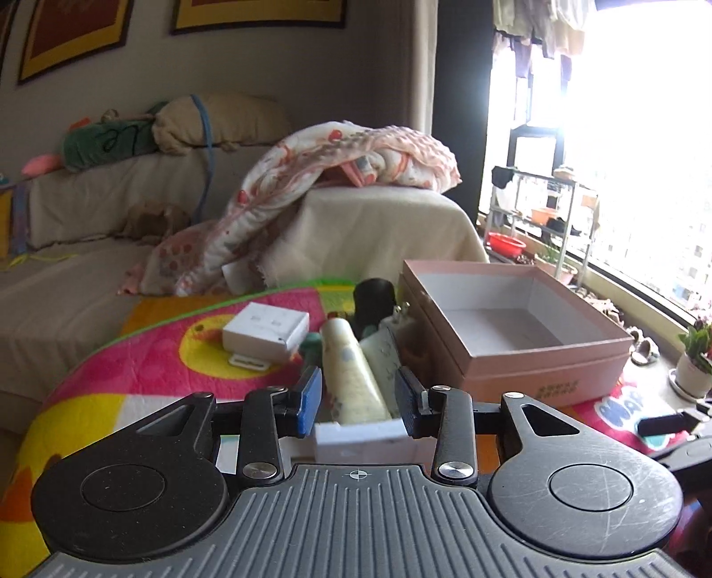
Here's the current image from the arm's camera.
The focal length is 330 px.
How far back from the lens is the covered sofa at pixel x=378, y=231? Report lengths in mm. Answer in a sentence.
I'd estimate 474 mm.
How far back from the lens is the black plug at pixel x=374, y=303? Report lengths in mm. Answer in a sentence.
I'd estimate 355 mm.
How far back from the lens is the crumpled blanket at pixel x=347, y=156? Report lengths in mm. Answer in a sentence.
I'd estimate 458 mm.
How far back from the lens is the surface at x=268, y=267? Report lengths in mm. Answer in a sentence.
I'd estimate 427 mm.
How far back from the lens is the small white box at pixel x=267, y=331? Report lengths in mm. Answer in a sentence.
I'd estimate 303 mm.
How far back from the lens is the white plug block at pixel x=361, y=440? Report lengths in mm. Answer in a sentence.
I'd estimate 168 mm.
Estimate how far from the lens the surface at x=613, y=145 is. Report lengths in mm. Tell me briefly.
About 1715 mm from the camera.
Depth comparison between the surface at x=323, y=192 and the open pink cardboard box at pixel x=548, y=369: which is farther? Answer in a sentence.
That's the surface at x=323, y=192.
